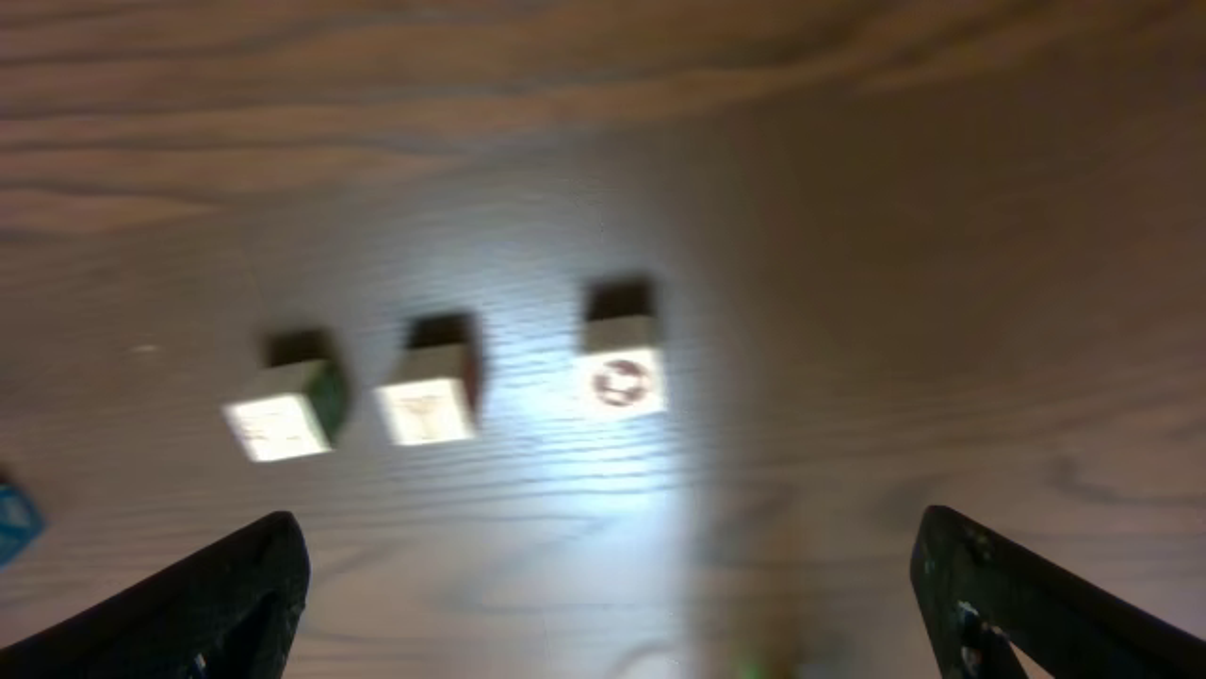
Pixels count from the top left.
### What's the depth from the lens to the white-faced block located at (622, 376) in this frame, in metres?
Its depth is about 0.233 m.

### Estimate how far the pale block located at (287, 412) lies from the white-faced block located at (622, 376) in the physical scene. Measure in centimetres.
Roughly 13.3 cm.

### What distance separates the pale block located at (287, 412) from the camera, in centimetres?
About 24.1 cm.

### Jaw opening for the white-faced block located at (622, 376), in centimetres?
It measures about 3.2 cm.

